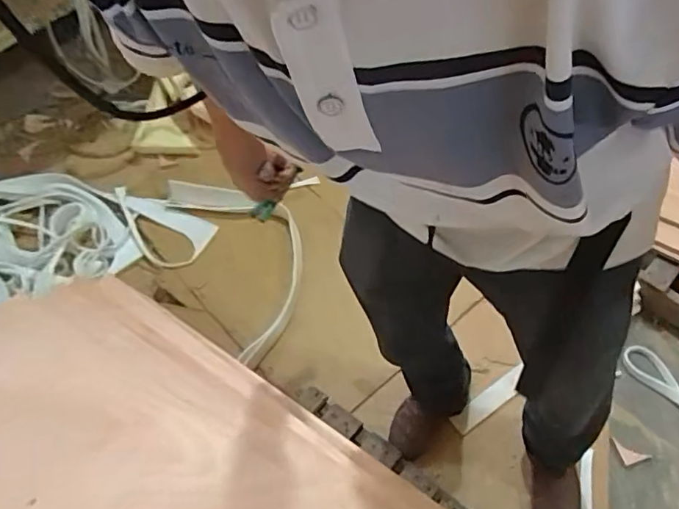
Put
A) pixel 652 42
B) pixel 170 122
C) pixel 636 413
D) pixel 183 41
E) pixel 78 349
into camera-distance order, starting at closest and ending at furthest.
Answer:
pixel 652 42, pixel 183 41, pixel 78 349, pixel 636 413, pixel 170 122

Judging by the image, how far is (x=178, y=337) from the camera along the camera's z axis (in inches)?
44.67

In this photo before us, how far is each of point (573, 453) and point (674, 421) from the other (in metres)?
0.36

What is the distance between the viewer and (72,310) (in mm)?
1182

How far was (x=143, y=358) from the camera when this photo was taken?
3.562 ft

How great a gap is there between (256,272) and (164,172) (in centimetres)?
51.8

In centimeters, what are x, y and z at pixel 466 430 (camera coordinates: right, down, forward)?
(30.5, 41.6, 127.9)

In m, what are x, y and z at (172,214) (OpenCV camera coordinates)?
(-0.463, -0.113, 1.713)

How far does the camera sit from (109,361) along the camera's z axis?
1.08 metres

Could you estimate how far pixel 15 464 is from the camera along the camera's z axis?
3.240 feet

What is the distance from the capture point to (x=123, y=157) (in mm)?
1897

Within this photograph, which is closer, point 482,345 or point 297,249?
point 482,345

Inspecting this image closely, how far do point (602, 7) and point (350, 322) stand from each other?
1322 mm

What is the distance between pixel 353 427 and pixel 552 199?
39.16 inches

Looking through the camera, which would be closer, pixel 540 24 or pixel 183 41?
pixel 540 24

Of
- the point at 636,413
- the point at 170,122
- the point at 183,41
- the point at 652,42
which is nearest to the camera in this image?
the point at 652,42

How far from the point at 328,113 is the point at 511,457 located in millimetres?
1150

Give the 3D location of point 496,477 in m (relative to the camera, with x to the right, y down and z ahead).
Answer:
(0.356, 0.503, 1.205)

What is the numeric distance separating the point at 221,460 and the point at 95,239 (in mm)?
970

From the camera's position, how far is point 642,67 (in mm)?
195

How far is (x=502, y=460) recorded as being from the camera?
1.21 m

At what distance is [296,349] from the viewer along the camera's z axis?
1.42 m

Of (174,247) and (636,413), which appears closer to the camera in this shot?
(636,413)
